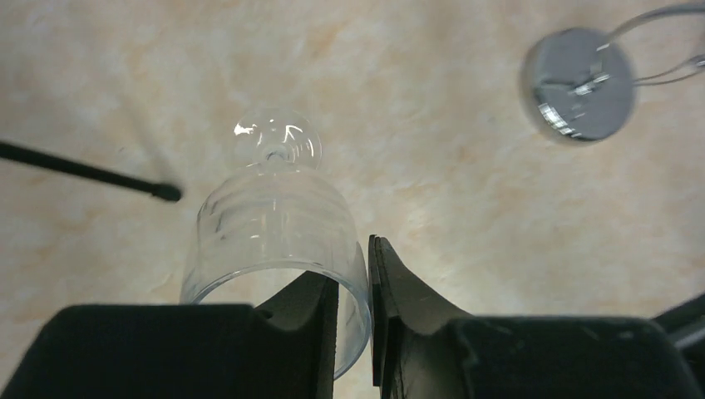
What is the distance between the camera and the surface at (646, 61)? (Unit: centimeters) 47
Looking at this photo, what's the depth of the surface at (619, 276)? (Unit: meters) 0.45
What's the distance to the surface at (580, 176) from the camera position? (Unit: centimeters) 45
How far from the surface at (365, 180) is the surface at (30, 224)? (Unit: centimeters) 34
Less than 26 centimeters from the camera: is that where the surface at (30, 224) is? No.
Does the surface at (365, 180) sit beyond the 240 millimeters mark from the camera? Yes.
